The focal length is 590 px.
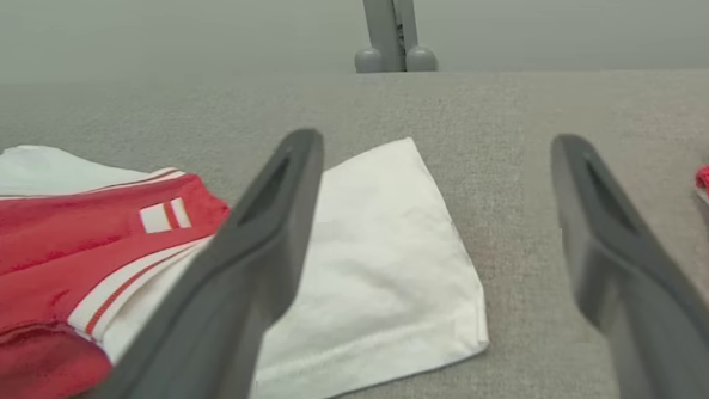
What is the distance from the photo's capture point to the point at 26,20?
0.92m

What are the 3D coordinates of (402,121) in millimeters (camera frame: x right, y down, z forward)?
(31, -51, 384)

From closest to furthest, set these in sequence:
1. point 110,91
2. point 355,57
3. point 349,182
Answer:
point 349,182 → point 110,91 → point 355,57

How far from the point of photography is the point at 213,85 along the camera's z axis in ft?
1.63

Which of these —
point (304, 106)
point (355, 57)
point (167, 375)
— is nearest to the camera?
point (167, 375)

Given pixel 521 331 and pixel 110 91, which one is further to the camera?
pixel 110 91

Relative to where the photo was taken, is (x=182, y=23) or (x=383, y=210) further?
(x=182, y=23)

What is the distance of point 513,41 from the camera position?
0.70 meters

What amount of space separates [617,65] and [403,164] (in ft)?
1.74

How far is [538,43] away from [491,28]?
61mm

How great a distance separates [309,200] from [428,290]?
149mm

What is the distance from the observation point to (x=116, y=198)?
1.017ft

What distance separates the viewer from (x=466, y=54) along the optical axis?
73.3cm

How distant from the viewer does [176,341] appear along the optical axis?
72mm

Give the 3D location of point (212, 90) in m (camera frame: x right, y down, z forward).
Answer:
(-0.112, -0.088, 0.484)

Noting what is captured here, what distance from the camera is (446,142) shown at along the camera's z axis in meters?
0.35

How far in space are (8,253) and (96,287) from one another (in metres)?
0.07

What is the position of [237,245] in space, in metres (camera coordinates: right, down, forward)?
(-0.016, 0.006, 0.085)

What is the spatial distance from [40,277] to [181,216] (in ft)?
0.18

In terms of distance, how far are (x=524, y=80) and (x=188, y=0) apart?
548 millimetres

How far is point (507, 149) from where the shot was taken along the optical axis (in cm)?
33.6

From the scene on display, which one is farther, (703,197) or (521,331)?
(703,197)

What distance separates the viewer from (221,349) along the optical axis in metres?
0.07
